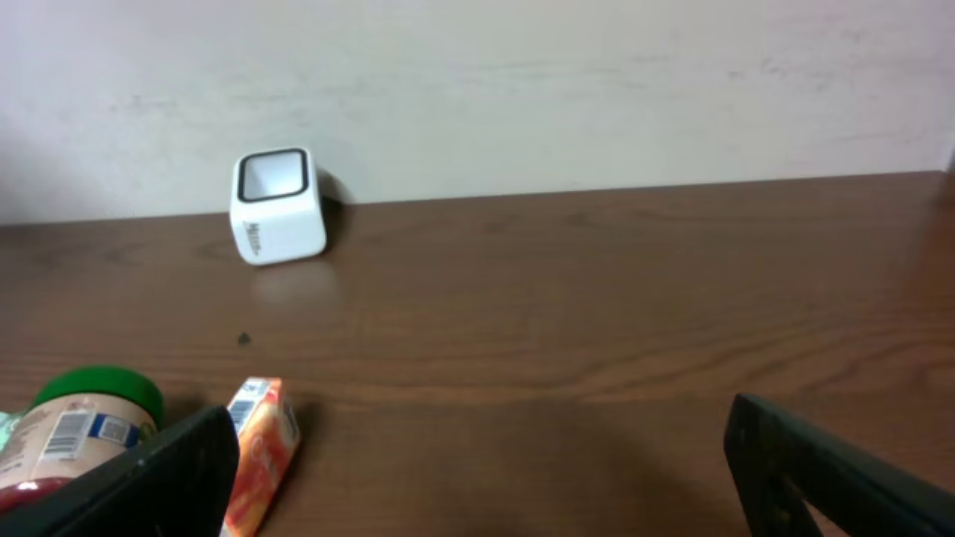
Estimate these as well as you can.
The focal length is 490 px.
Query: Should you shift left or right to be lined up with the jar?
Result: Left.
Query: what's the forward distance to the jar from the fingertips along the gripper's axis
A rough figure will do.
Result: 12 cm.
